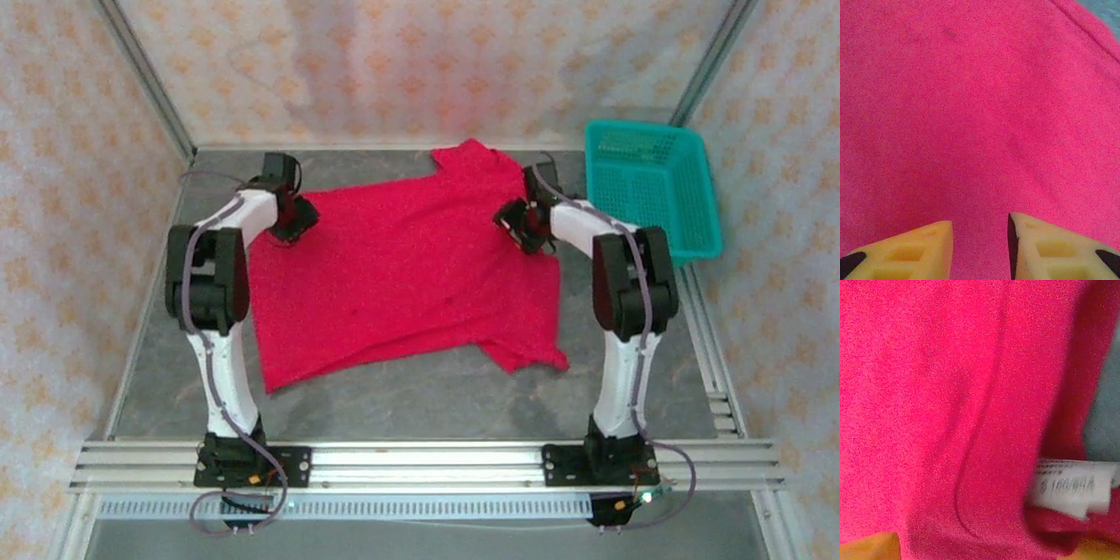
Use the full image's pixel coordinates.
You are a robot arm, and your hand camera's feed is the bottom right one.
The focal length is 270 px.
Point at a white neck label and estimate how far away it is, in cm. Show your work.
Pixel: (1074, 486)
Endpoints: (1031, 487), (1111, 491)
Apparent size = √((1111 − 1031)² + (491 − 487)²) = 80 px
Physical size ≈ 2.0 cm
Distance from the camera = focal length × physical size ÷ apparent size = 270 × 2.0 ÷ 80 = 6.8 cm
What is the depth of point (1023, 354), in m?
0.079
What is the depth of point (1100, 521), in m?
0.068
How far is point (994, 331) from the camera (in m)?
0.085
